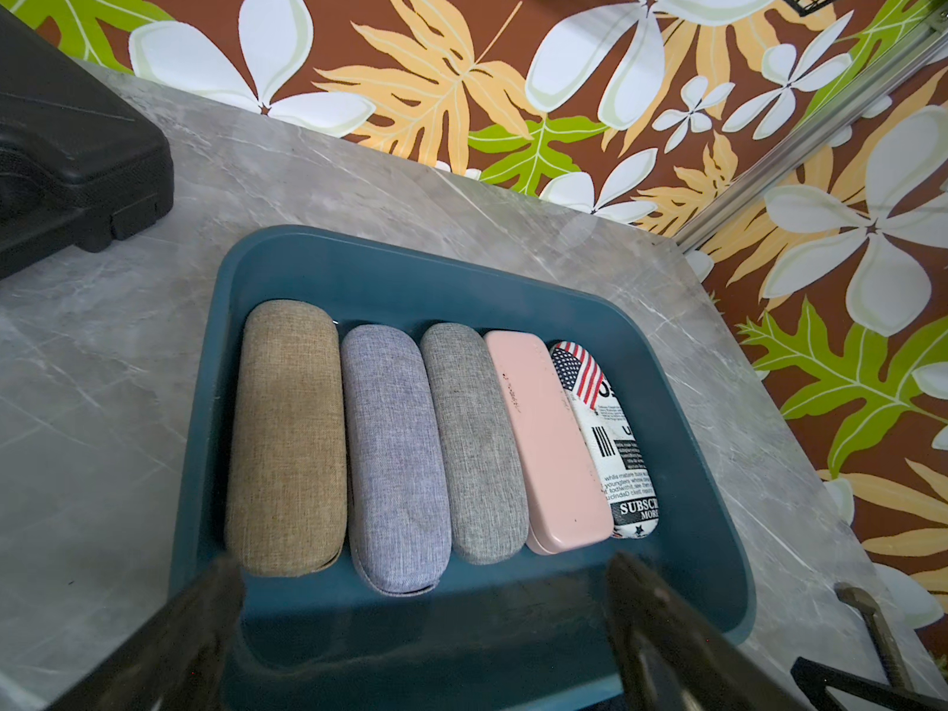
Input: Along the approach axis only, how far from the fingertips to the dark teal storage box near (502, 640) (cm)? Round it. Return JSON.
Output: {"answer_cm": 8}
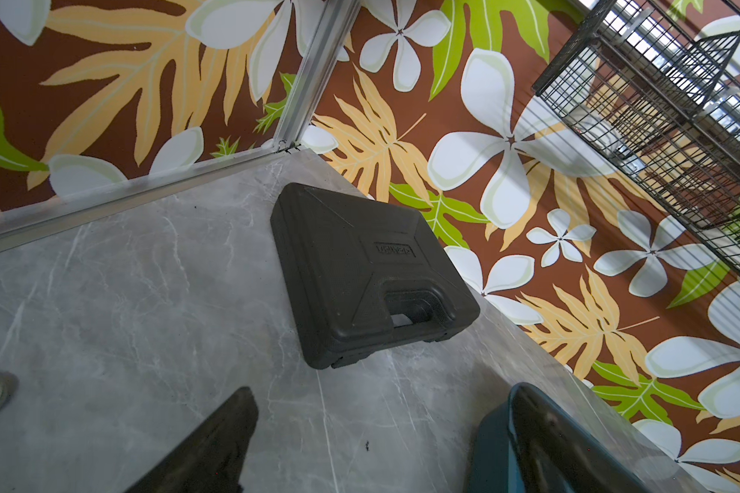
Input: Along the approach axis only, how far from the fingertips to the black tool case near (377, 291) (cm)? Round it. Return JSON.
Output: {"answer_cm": 17}
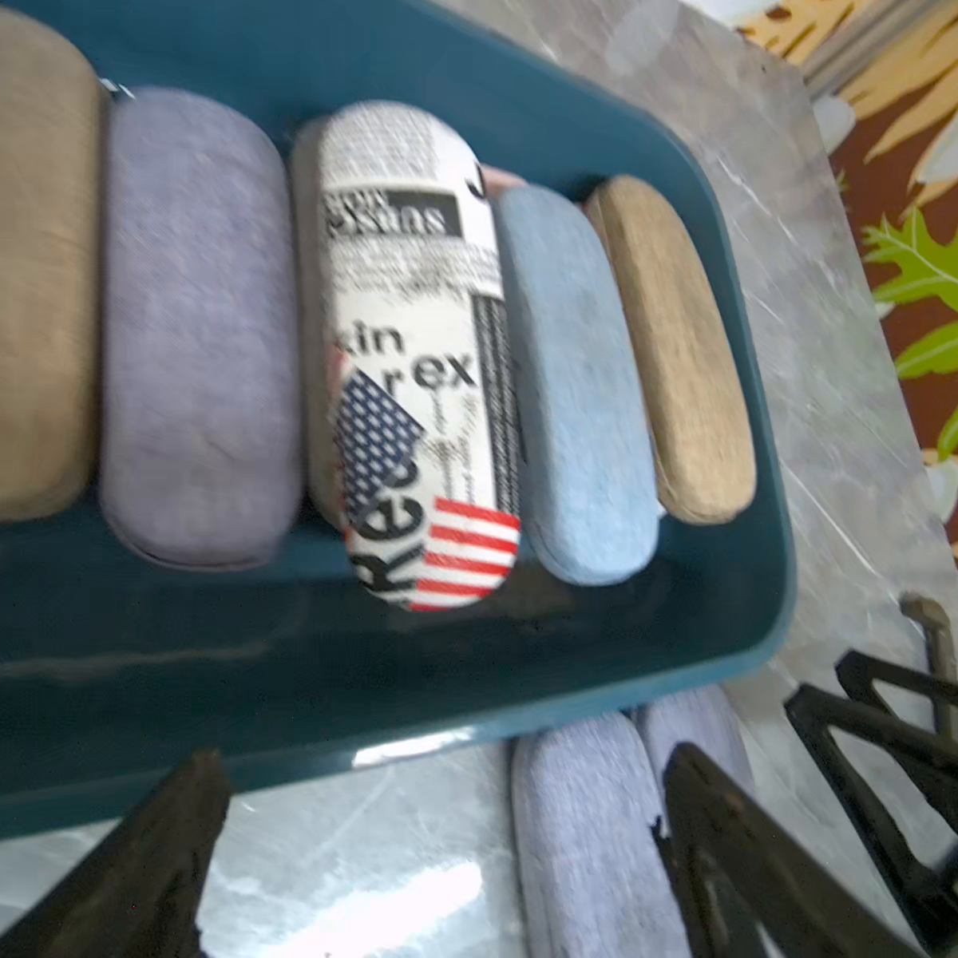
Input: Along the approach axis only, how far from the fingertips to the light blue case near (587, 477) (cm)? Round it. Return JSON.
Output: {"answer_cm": 11}
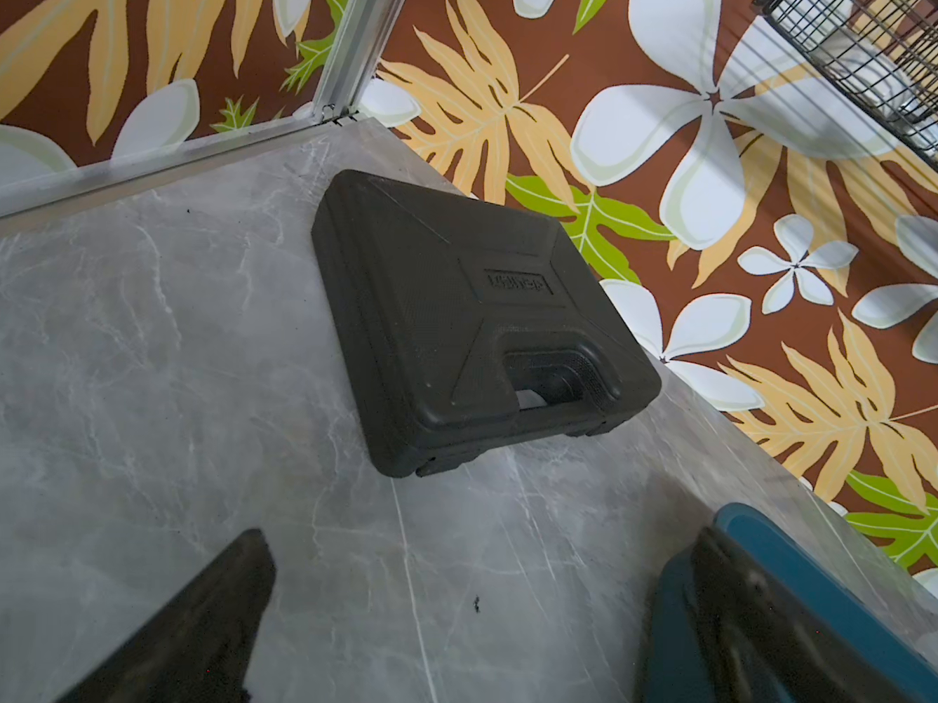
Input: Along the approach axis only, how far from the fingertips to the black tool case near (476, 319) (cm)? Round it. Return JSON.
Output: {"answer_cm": 18}
